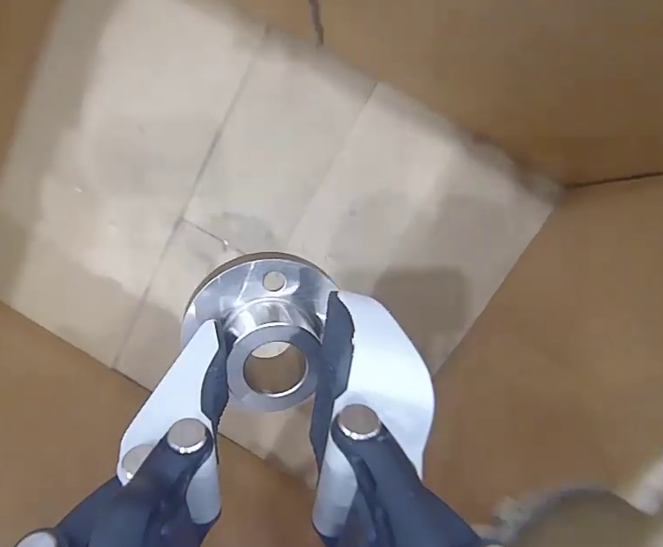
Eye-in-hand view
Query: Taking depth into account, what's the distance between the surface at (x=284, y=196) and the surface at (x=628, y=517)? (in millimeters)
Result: 198 mm
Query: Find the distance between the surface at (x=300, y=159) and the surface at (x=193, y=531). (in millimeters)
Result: 195 mm
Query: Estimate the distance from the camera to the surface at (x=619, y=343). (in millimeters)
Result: 126 mm
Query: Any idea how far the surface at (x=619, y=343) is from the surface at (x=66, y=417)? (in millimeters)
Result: 239 mm
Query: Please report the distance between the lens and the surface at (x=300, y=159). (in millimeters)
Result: 235 mm
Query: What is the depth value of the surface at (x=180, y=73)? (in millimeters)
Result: 233 mm
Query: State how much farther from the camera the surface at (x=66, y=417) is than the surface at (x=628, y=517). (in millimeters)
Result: 106 mm
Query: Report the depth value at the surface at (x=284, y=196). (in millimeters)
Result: 238 mm
